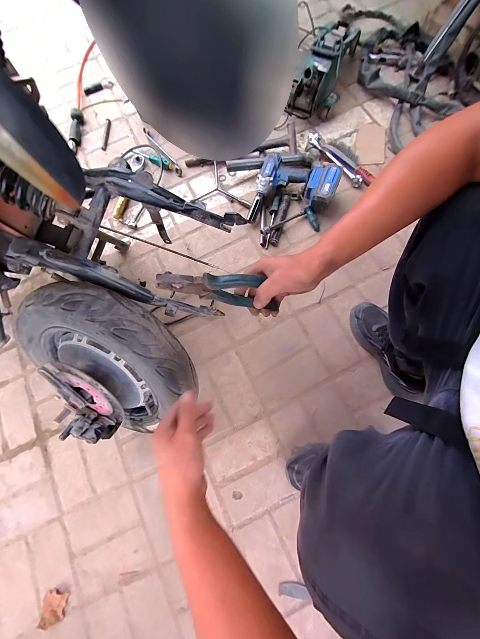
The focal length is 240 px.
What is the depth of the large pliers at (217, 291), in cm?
34.1
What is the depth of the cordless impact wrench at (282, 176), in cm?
74.4
